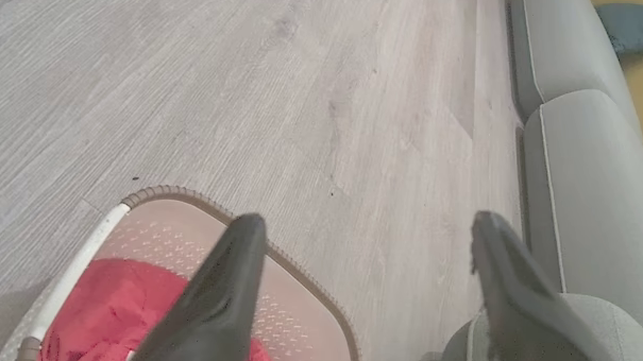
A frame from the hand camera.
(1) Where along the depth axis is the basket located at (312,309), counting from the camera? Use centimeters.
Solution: 56.0 centimeters
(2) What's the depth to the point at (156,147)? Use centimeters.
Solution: 66.5 centimeters
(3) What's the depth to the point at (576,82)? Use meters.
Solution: 1.837 meters
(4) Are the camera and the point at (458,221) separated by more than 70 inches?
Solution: no
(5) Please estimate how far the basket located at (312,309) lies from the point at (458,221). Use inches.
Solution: 28.8 inches
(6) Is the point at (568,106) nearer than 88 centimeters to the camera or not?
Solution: no
